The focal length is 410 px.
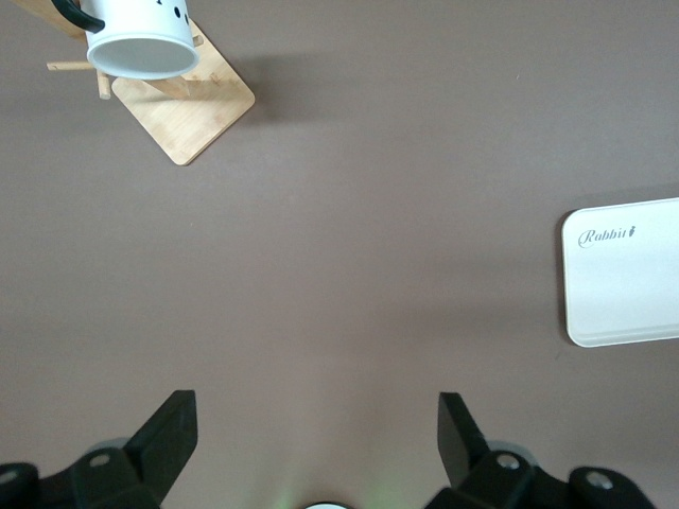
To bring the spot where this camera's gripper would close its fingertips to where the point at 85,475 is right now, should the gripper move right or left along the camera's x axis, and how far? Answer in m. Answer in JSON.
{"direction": "left", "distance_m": 0.052}

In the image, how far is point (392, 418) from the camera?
0.681m

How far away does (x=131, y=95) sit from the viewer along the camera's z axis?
61.1cm

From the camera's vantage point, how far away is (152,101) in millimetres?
612

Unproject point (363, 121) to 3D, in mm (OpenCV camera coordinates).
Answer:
(31, -208, 620)

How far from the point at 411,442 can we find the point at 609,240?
454 mm

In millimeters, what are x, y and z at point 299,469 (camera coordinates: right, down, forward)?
(-74, 358, 697)

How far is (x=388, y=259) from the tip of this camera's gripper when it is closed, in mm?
493

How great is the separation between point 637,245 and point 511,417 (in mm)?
337

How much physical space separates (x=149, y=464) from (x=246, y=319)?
55.7 cm

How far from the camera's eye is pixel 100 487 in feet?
0.304

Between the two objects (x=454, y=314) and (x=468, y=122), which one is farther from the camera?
(x=454, y=314)

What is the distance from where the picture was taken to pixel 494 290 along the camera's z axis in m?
0.650

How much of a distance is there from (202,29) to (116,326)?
0.484 meters

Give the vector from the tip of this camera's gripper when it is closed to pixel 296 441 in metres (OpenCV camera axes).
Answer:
(-0.068, 0.246, 0.526)

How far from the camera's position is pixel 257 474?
700mm

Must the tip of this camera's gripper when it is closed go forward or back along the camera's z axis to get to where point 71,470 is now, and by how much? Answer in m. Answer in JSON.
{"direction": "back", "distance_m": 0.062}

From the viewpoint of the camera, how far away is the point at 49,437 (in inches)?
27.46

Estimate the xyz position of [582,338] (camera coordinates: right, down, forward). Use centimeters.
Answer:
(38.5, 12.8, 65.4)

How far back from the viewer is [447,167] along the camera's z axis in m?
0.626

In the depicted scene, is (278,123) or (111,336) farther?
(111,336)

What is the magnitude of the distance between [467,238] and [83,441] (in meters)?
0.728

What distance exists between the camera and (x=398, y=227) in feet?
2.099

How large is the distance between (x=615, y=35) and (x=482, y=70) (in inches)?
7.81
